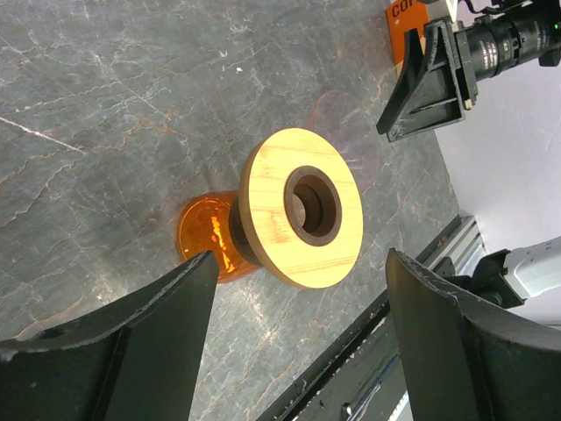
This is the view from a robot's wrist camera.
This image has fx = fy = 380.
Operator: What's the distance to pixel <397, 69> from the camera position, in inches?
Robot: 28.8in from the camera.
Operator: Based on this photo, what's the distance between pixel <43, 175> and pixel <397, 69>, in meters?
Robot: Estimated: 0.650m.
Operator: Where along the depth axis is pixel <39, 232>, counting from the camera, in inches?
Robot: Pixel <39, 232> sits about 11.3in away.
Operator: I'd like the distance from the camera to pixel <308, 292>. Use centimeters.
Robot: 45.8cm, roughly.
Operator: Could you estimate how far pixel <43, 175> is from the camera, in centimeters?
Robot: It's roughly 29.6cm from the lens.
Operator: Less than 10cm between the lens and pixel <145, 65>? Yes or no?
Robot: no
